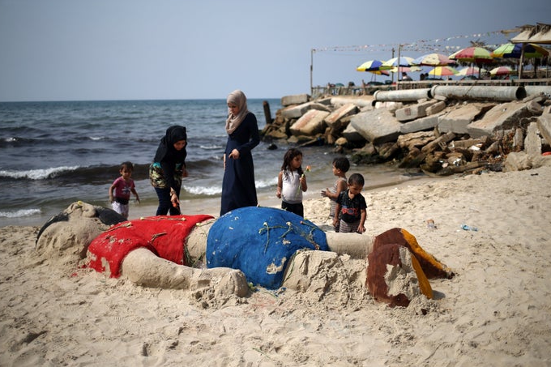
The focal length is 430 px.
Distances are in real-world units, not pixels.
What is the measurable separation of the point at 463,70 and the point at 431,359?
30456 mm

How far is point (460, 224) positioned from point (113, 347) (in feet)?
15.2

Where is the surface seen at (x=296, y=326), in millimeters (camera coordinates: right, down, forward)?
(155, 1071, 3249)

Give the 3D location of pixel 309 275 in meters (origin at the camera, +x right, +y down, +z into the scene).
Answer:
(0.28, 0.76, 3.58)

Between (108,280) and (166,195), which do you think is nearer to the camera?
(108,280)

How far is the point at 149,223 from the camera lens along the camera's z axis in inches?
164

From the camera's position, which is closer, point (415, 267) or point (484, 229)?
point (415, 267)

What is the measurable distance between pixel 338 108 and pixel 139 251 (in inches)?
761

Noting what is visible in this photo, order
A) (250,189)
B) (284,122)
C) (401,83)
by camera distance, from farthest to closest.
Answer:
(284,122)
(401,83)
(250,189)

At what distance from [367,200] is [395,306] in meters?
4.82

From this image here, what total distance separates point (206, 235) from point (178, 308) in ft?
2.41

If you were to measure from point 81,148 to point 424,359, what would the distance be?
20380mm

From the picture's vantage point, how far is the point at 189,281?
11.9 ft

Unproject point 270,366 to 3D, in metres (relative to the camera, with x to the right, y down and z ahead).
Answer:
(-0.03, 1.19, 2.82)

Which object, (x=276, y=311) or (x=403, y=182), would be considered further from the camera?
(x=403, y=182)

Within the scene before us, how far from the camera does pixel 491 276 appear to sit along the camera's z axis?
4013mm

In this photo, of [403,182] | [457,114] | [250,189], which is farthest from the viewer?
[457,114]

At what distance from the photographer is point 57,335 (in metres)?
3.11

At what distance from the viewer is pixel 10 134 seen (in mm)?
25845

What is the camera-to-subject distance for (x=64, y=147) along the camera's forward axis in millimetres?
20912

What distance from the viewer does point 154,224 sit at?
4.15 metres

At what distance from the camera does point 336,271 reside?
3608 mm

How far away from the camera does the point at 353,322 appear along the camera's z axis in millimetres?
3289
